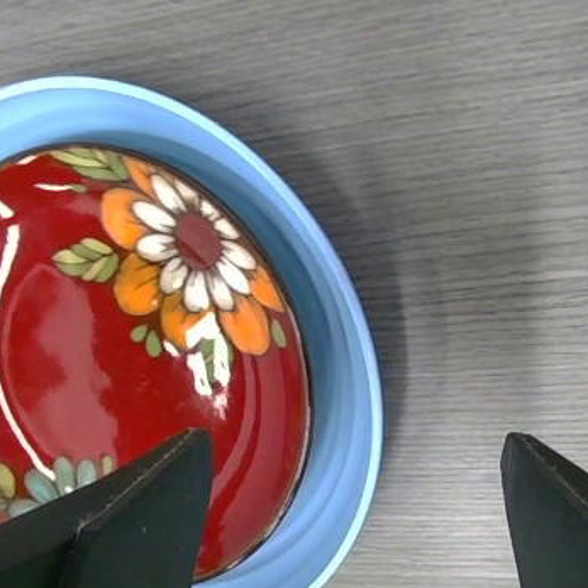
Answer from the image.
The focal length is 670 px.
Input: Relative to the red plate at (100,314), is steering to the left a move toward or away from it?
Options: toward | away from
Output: toward
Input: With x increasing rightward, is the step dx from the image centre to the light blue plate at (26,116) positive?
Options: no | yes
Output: no
